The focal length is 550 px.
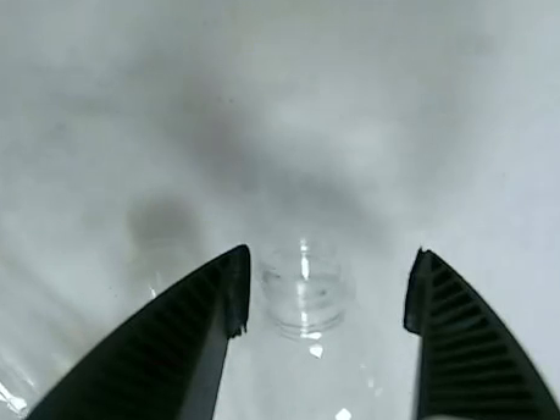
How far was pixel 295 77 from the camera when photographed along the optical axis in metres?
0.137

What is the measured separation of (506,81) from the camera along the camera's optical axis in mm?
135

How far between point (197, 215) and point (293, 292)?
0.036 m

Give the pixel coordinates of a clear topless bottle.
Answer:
(305, 298)

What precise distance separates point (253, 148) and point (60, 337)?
8.4cm

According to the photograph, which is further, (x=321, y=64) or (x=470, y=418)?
(x=321, y=64)

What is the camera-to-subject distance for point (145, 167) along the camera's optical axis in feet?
0.482

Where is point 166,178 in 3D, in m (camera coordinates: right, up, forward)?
(-0.030, 0.008, 0.148)

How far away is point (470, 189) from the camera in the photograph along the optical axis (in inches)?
5.83

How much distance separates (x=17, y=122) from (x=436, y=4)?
0.352ft

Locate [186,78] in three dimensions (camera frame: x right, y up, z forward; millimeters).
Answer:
(-23, 33, 137)

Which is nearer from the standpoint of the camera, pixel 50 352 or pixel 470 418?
pixel 470 418

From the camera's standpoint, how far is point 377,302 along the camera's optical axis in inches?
6.39

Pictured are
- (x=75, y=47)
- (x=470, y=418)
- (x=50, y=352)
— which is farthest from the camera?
(x=50, y=352)

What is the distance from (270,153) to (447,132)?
0.152ft

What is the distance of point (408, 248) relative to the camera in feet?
0.510

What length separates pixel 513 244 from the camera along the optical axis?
15.4cm

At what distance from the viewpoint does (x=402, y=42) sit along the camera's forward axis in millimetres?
132
